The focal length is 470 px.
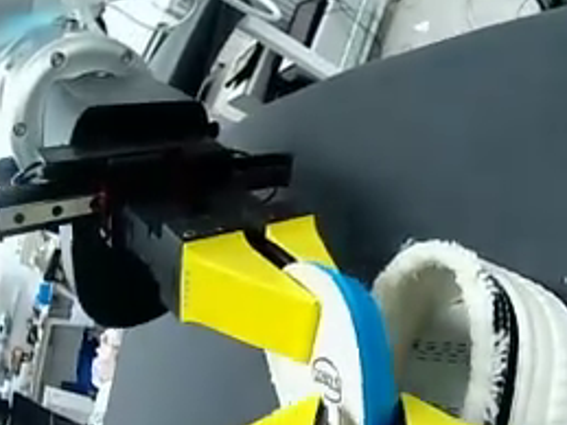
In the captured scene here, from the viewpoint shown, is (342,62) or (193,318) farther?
(342,62)

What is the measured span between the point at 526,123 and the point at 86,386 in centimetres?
417.6

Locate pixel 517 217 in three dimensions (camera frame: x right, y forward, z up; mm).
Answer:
(91, 165, -2)

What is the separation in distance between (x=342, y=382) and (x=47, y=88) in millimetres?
218

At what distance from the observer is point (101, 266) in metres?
0.199

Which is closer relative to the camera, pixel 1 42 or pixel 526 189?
pixel 526 189

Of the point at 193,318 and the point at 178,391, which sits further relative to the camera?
the point at 178,391

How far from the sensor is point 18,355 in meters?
3.758

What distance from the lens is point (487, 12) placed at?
1360mm

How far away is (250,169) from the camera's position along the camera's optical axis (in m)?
0.207

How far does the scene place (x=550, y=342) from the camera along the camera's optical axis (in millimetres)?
110

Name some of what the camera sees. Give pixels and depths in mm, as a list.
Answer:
- blue-backed insole [373,377]: 102 mm

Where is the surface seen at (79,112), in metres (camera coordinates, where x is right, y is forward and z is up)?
(-0.085, 0.175, 0.041)

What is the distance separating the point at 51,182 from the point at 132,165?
32 mm

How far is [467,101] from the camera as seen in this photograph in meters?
0.213

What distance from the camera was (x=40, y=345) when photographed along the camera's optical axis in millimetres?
3575

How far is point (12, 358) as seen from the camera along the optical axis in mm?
3738

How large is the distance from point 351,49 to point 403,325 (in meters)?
1.726
